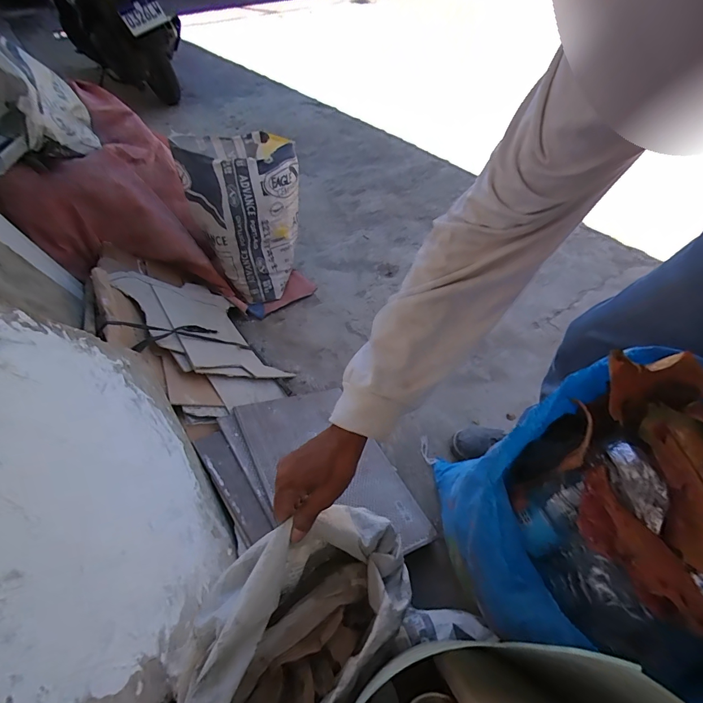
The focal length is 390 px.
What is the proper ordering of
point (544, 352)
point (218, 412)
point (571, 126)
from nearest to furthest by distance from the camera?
1. point (571, 126)
2. point (218, 412)
3. point (544, 352)

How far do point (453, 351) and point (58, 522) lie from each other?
470 mm

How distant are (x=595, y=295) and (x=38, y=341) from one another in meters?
1.523

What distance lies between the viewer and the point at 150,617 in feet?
1.501

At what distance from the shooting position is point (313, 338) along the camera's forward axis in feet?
4.038

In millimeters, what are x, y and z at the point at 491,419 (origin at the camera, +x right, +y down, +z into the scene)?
(362, 175, 1003)

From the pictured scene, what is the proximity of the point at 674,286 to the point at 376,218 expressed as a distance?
1391 mm

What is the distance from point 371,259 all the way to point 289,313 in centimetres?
41.3

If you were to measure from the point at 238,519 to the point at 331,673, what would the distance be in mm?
332

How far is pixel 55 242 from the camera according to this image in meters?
1.058

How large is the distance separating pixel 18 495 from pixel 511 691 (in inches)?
20.46

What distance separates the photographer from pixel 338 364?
1151 millimetres

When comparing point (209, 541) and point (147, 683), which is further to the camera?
point (209, 541)

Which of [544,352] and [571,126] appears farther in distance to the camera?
[544,352]

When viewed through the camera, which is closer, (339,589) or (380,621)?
(380,621)

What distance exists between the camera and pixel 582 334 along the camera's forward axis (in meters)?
0.551

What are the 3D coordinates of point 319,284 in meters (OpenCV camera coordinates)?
(-0.117, -0.242, 1.398)

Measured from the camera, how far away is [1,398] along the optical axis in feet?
1.552

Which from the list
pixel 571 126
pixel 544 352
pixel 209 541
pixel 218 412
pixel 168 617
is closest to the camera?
pixel 571 126

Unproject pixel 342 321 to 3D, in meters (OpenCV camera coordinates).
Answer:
(-0.031, -0.097, 1.272)

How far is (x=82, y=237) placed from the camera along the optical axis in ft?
3.585

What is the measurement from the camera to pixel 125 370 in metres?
0.764

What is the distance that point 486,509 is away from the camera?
1.141 ft
